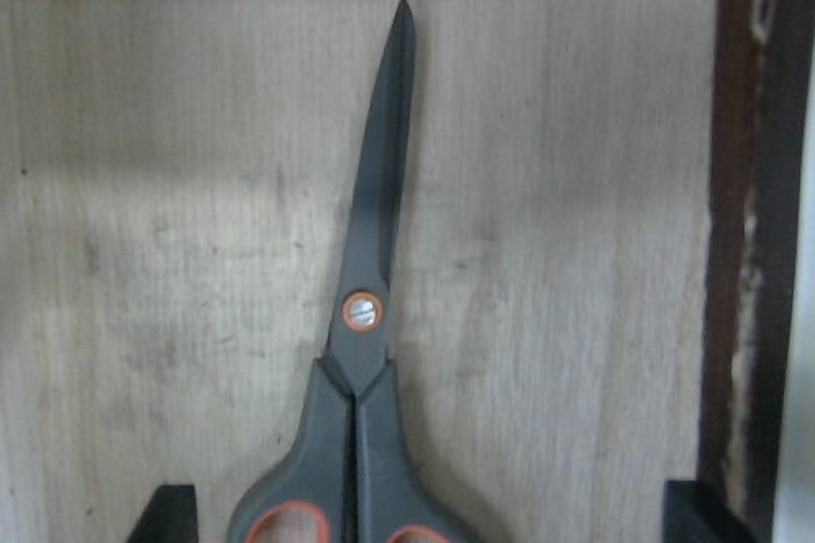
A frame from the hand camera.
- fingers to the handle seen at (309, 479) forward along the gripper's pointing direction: 44 millimeters
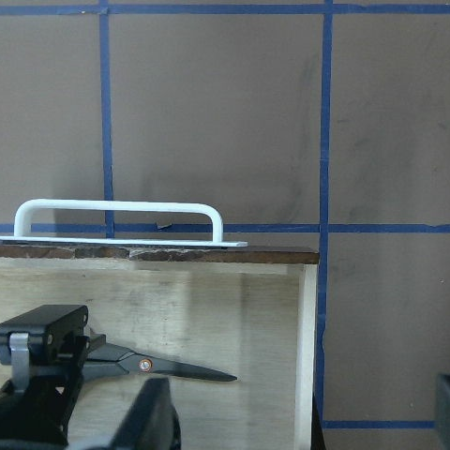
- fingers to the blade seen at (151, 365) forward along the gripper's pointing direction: 213 millimeters
